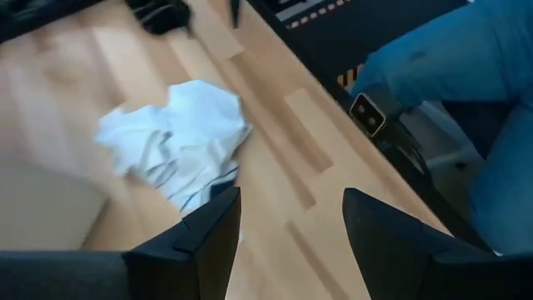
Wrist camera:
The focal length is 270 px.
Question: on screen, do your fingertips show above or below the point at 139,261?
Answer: Above

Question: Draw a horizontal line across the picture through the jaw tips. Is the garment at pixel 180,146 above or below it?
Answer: Above

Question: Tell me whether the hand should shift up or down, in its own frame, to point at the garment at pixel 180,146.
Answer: Down

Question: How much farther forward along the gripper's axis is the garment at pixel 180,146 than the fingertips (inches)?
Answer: About 7.0 in

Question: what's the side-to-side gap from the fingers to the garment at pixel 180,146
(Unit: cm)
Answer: Left by 10.6 cm

